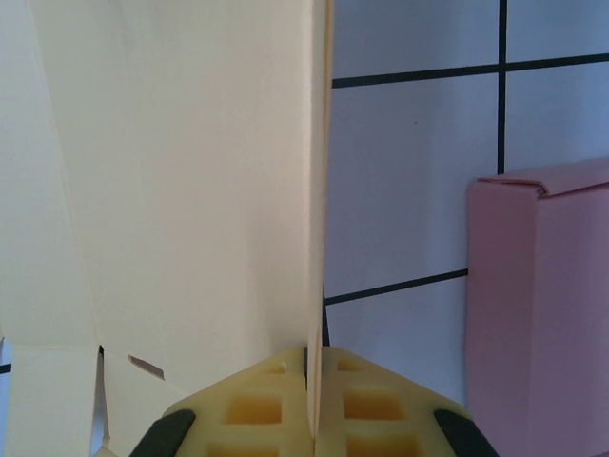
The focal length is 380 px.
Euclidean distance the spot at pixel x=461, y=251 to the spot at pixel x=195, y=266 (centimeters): 13.3
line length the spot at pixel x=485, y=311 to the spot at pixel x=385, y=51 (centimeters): 13.3
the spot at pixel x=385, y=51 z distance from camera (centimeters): 16.3
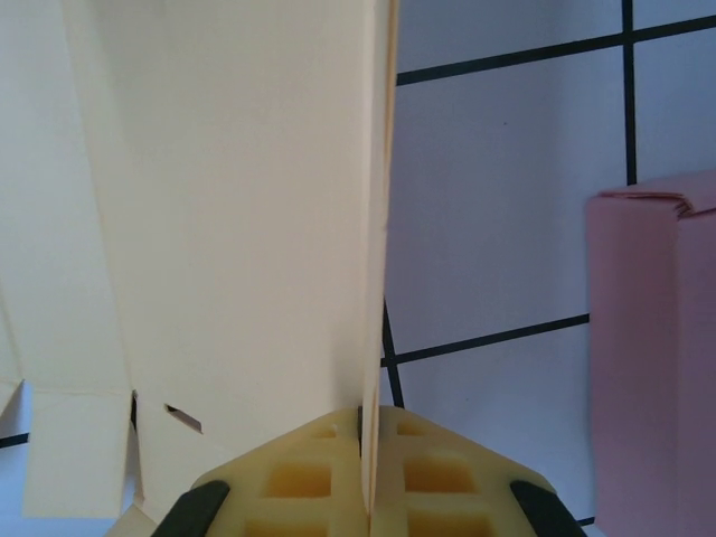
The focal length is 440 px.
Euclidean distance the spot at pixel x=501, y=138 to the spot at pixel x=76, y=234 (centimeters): 15.5
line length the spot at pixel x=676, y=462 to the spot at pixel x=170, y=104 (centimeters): 20.1
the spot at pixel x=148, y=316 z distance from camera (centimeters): 16.1
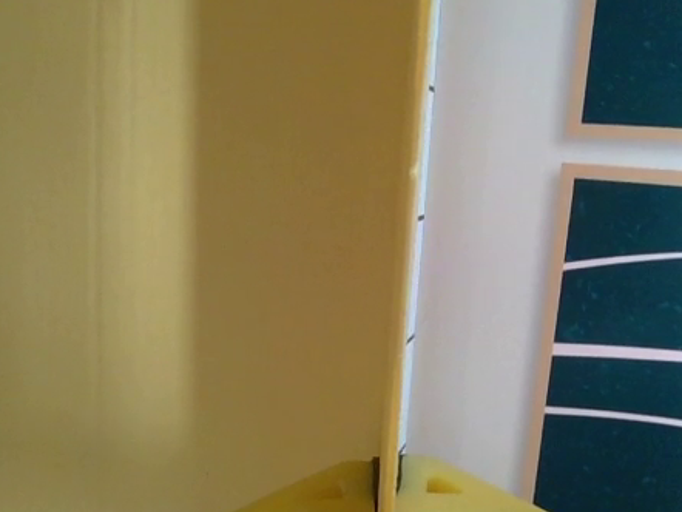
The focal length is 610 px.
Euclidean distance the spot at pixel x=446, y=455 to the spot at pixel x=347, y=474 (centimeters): 50.4
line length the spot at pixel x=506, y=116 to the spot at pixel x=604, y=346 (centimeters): 20.5
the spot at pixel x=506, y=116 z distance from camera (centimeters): 49.2
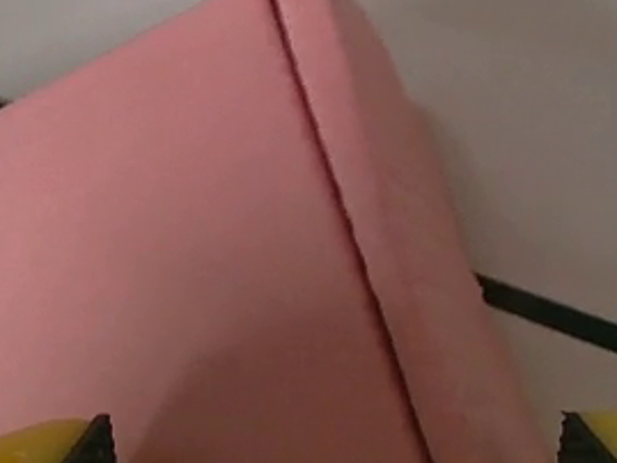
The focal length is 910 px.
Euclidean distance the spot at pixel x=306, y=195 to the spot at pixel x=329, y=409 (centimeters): 2.2
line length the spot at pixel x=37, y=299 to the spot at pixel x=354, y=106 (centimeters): 4.6
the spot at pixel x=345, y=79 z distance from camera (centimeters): 10.0
